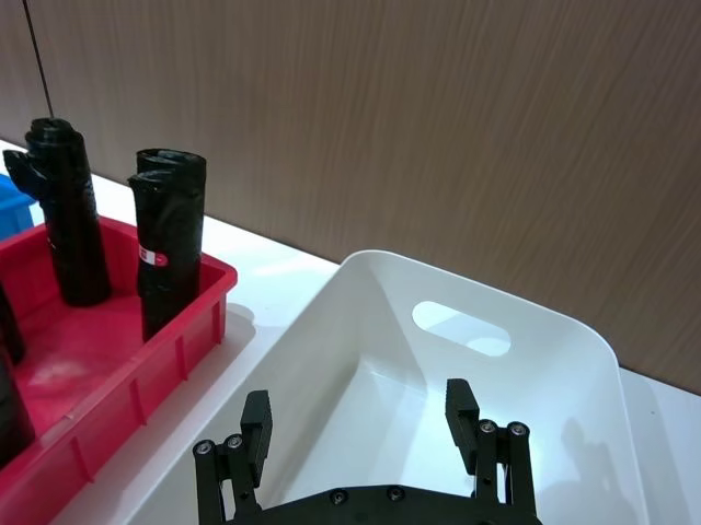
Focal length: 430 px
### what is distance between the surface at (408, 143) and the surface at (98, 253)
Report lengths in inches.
11.8

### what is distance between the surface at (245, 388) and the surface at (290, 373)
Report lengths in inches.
2.3

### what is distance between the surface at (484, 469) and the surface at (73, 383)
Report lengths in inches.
12.8

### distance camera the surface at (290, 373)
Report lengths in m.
0.276

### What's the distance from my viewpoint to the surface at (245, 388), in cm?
22.0

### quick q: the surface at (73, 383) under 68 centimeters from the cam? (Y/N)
Y

